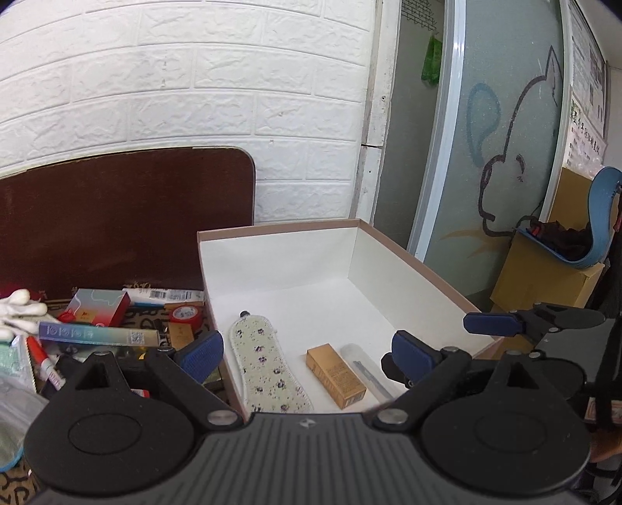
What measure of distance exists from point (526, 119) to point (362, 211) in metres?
0.676

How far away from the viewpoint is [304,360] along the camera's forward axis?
354 millimetres

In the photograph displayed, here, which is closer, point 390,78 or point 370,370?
point 370,370

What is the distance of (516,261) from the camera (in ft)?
2.545

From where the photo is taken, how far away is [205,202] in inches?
15.57

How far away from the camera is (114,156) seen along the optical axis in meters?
0.312

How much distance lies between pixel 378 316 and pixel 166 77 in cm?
49.5

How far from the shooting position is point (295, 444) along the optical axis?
0.051 metres

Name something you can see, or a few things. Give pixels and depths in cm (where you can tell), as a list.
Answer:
- floral insole (268, 365): 32.0 cm
- clear tube (367, 369)
- red marker (41, 356)
- brown board (117, 218): 35.1 cm
- red carton (99, 307): 32.0 cm
- red tape roll (186, 315): 36.7 cm

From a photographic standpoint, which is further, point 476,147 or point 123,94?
point 476,147

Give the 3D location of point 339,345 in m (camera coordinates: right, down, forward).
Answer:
(0.044, 0.111, 0.385)

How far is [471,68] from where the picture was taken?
0.467 metres

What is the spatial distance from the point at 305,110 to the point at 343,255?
25.6cm

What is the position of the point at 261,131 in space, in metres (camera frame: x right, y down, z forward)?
(-0.073, -0.212, 0.424)

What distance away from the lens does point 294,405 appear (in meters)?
0.276

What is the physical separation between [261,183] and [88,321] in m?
0.343

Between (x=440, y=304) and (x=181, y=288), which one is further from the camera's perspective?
(x=181, y=288)

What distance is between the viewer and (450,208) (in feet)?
2.103
